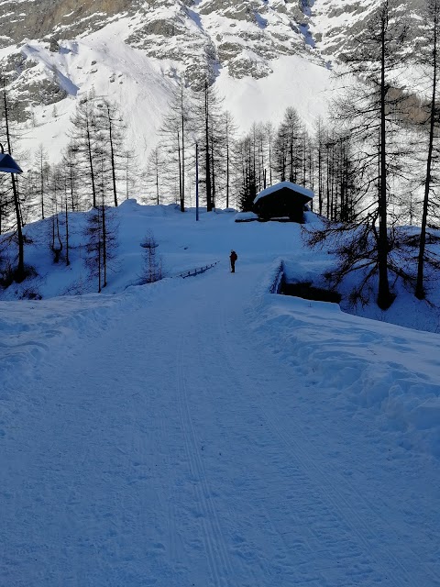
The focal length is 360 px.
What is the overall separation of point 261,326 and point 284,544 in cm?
683

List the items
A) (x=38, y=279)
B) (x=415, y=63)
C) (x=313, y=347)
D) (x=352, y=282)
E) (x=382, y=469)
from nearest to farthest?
(x=382, y=469)
(x=313, y=347)
(x=415, y=63)
(x=352, y=282)
(x=38, y=279)

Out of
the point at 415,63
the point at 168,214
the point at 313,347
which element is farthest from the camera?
the point at 168,214

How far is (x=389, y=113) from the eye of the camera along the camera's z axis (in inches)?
593

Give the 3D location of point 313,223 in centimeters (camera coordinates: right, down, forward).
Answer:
(1054, -794, 4109)

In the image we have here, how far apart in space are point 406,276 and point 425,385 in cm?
1348

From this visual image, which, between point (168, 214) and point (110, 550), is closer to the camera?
point (110, 550)

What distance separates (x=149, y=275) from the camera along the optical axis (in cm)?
2475

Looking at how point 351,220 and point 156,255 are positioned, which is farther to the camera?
point 156,255

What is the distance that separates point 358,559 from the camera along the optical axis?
100 inches

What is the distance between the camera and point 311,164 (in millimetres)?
54656

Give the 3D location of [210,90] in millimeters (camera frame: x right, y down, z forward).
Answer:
(-1166, -24602, 43969)

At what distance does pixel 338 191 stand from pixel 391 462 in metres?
58.4

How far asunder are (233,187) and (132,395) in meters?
65.4

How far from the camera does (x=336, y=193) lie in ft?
161

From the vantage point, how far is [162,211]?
42.6 meters

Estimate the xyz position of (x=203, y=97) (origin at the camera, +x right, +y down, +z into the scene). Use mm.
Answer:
(-1995, -23022, 42688)

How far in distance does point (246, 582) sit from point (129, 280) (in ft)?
80.6

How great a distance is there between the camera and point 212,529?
112 inches

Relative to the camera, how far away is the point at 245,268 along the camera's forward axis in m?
24.1

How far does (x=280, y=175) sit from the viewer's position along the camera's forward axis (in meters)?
57.8

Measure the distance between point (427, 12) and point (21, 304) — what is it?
21.3 meters

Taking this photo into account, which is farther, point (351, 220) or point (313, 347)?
point (351, 220)
